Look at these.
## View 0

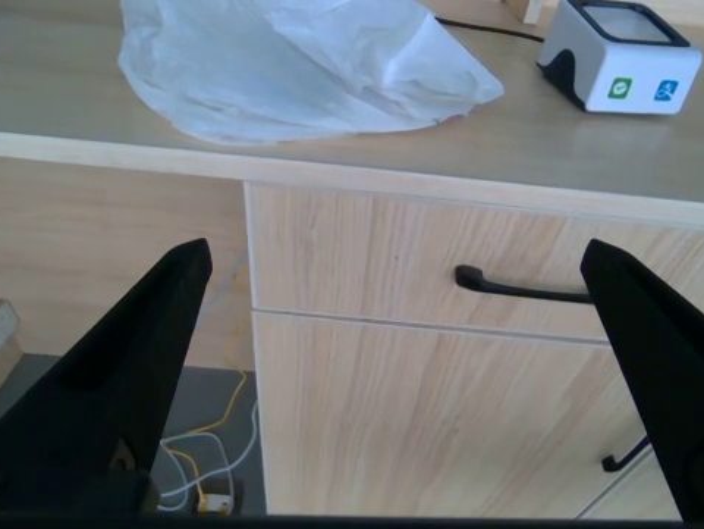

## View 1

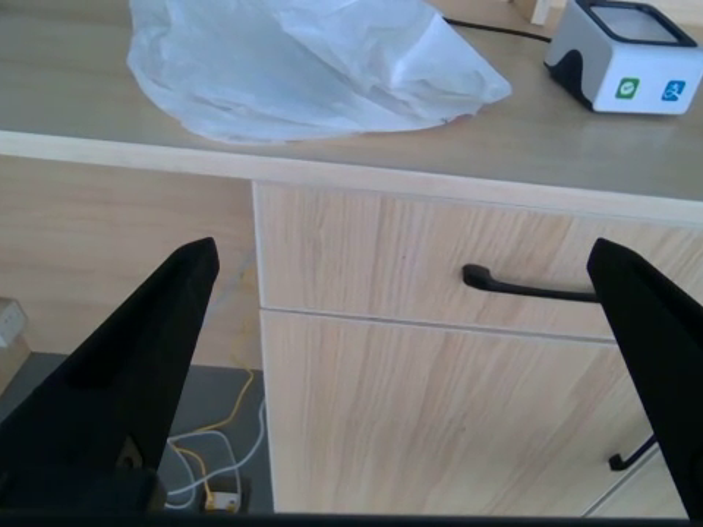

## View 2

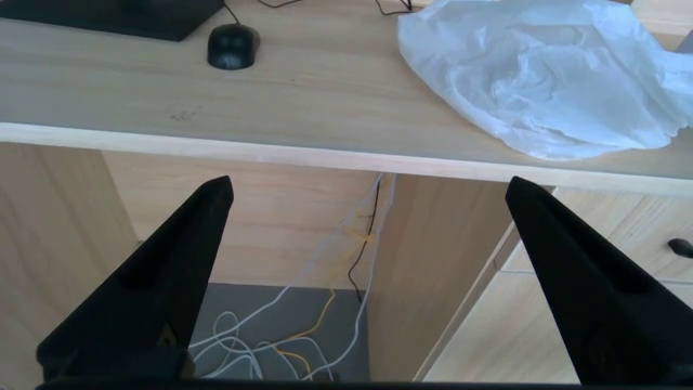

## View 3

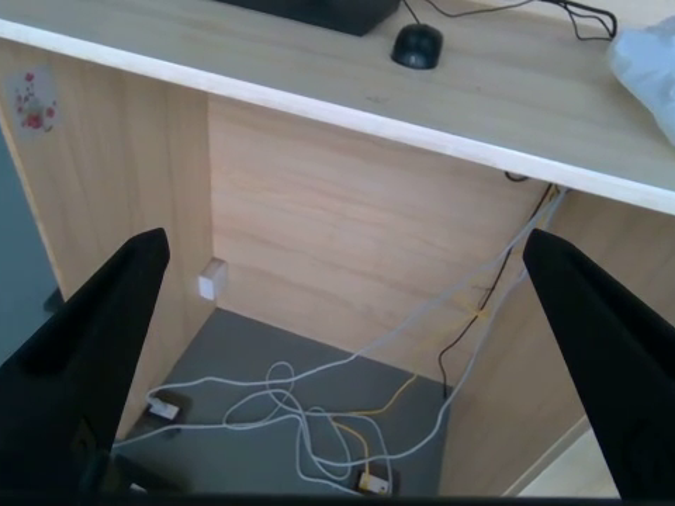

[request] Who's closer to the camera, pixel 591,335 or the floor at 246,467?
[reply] pixel 591,335
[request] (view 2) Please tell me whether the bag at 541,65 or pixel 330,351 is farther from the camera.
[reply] pixel 330,351
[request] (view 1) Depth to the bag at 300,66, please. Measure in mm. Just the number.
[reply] 281
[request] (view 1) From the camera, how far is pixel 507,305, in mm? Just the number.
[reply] 381
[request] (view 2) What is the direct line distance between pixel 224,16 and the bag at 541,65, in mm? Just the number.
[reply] 443
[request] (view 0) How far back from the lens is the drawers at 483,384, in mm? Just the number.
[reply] 458
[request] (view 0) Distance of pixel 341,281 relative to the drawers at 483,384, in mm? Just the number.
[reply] 189
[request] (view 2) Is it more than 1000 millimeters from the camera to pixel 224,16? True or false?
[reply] false
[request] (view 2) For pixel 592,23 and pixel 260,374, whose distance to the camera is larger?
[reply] pixel 260,374
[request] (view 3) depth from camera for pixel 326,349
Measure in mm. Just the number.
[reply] 1312
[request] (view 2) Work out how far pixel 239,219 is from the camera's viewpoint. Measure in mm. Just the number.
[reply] 1009
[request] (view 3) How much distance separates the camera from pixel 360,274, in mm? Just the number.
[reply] 1132
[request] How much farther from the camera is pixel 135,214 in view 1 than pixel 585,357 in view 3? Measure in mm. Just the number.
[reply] 856
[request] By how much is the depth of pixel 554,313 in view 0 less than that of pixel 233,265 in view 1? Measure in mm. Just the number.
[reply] 650
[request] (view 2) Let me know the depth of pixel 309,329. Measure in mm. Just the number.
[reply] 1149
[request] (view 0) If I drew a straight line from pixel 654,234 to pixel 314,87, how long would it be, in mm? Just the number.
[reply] 250
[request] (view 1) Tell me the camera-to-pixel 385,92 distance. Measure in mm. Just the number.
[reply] 306
